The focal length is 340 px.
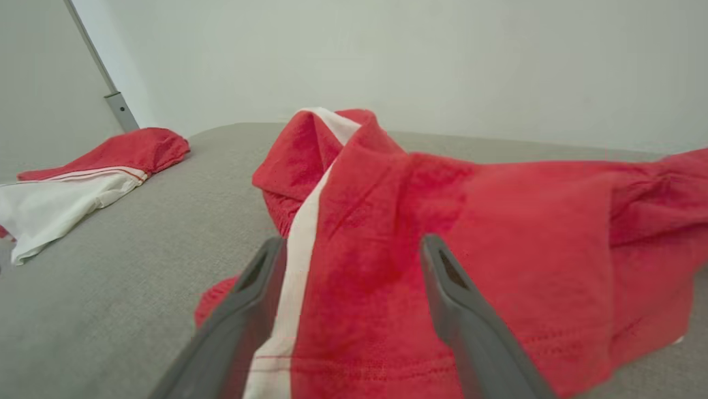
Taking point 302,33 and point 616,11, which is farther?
point 302,33

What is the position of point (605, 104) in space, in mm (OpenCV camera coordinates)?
(332, -126, 437)

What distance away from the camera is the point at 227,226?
27.0 centimetres

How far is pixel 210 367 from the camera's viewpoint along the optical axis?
64 mm

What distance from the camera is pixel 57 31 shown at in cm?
91.0

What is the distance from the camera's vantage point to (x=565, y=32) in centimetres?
43.1

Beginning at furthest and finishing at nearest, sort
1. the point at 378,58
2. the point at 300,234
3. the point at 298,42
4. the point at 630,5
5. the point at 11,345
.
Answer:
the point at 298,42 → the point at 378,58 → the point at 630,5 → the point at 11,345 → the point at 300,234

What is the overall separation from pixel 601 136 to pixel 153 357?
55.7 cm

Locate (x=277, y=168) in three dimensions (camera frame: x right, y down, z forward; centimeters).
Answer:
(-5.2, -2.1, 23.9)

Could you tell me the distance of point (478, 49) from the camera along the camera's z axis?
49.9 centimetres

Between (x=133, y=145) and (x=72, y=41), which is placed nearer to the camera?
(x=133, y=145)

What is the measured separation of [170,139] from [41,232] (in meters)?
0.176

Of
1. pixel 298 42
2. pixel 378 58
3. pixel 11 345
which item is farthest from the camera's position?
pixel 298 42

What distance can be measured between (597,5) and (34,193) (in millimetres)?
669

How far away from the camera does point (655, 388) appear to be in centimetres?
11.3

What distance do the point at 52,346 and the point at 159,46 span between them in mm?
889

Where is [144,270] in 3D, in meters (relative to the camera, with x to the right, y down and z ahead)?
(-0.154, 0.052, 0.245)

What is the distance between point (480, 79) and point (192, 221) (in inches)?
17.49

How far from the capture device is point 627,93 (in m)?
0.418

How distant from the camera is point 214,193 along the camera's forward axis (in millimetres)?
328

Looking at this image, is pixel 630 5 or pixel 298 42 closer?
pixel 630 5

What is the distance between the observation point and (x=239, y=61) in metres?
0.776

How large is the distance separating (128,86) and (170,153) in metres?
0.823
